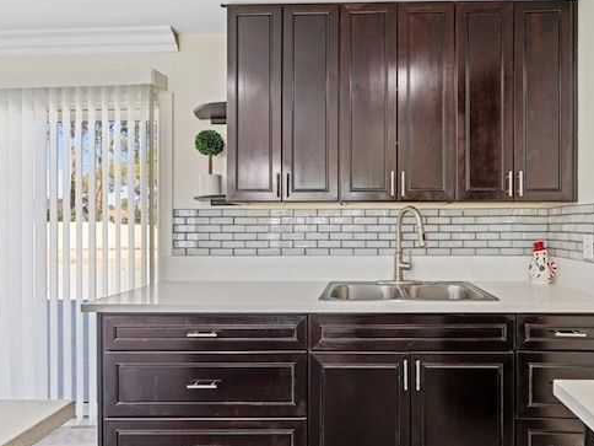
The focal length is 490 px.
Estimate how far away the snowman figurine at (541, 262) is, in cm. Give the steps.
Edges: (543, 241), (542, 283)
Actual size ≈ 22.5 cm
Size in the image = sqrt((543 - 542)^2 + (283 - 241)^2) = 42 px
Depth = focal length * actual size / size in the image = 490 * 22.5 / 42 = 262.5 cm
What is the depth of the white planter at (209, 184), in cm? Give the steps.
Edges: (199, 185), (222, 185)
Actual size ≈ 12.3 cm
Size in the image = 222 - 199 = 23 px
Depth = focal length * actual size / size in the image = 490 * 12.3 / 23 = 262.0 cm
